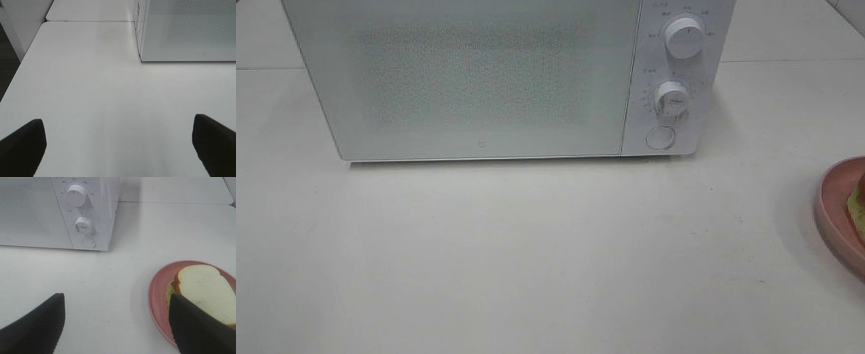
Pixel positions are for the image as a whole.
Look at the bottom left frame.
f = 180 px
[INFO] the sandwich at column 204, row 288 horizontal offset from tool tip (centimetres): 17 right
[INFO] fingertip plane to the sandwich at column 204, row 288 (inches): 8
